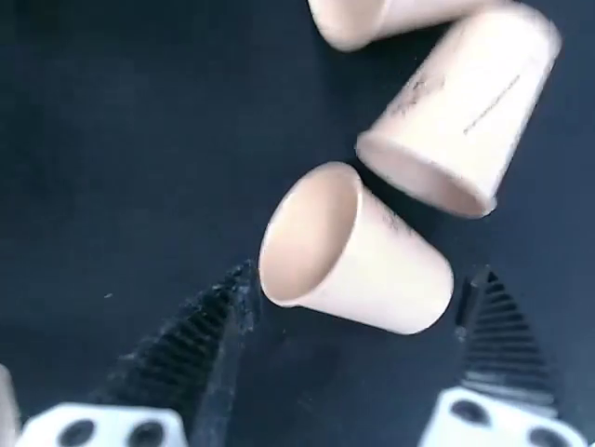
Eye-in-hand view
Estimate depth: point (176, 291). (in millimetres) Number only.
245
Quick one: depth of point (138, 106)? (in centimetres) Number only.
21.1
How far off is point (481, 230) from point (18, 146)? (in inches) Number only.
11.0
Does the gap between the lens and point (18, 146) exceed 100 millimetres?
Yep
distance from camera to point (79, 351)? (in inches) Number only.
9.5
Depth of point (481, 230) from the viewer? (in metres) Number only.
0.294
